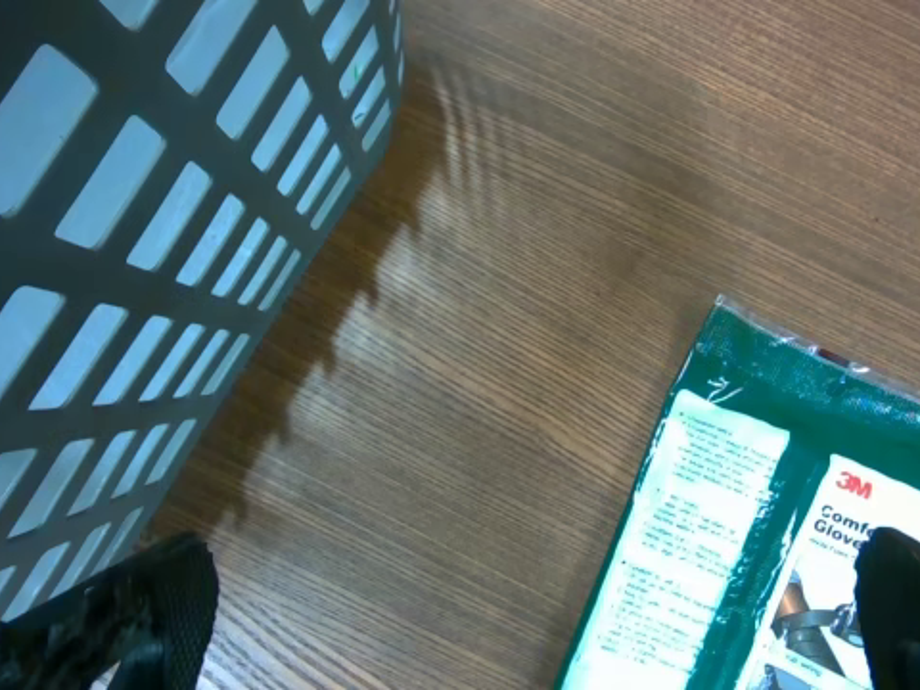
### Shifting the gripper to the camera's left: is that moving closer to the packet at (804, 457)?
no

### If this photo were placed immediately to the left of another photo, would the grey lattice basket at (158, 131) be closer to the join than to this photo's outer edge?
no

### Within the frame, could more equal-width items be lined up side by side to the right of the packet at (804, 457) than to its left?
no

